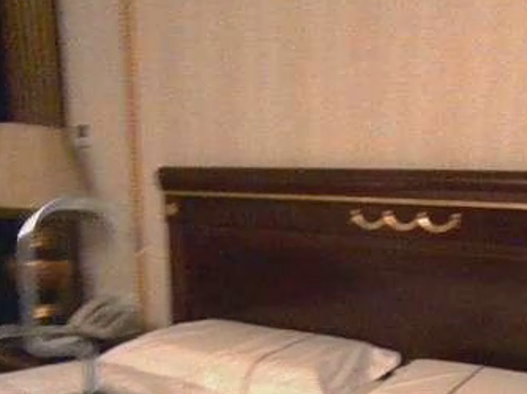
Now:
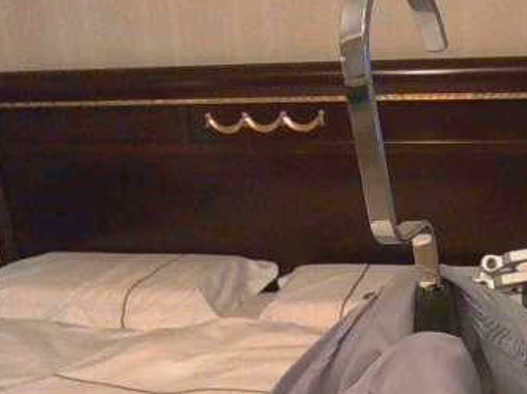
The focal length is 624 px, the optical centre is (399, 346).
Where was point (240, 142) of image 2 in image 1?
[382, 238]
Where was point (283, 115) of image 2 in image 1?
[420, 217]
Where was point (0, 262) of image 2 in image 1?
[171, 322]
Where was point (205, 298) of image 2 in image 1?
[319, 378]
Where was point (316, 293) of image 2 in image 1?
[418, 389]
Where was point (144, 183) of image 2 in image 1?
[296, 267]
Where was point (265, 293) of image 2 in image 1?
[384, 381]
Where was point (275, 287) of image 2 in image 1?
[389, 377]
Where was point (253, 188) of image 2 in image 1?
[388, 280]
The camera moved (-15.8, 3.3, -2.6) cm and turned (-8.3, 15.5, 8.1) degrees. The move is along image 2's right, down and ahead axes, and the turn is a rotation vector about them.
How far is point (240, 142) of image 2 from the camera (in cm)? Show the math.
Same point in image 1: (382, 238)
Lens distortion: small
Corrected for the turn = (382, 238) rotated by (8.3, -15.5, -8.1) degrees = (180, 150)
Parallax in x = 180 − 240 = -60 px
Pixels from centre = 180 − 399 = -219 px
Depth = (focal length × move right − pixels from centre × move ahead) / parallax = (624 × (-15.8) − (-219) × (-2.6)) / (-60) = (-9859.2 − 569.4) / (-60) = -10428.6 / (-60) = 173.8 cm
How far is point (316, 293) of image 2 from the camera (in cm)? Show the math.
Same point in image 1: (418, 389)
Lens distortion: small
Corrected for the turn = (418, 389) rotated by (8.3, -15.5, -8.1) degrees = (246, 307)
Parallax in x = 246 − 316 = -70 px
Pixels from centre = 246 − 399 = -153 px
Depth = (focal length × move right − pixels from centre × move ahead) / parallax = (624 × (-15.8) − (-153) × (-2.6)) / (-70) = (-9859.2 − 397.8) / (-70) = -10257 / (-70) = 146.5 cm
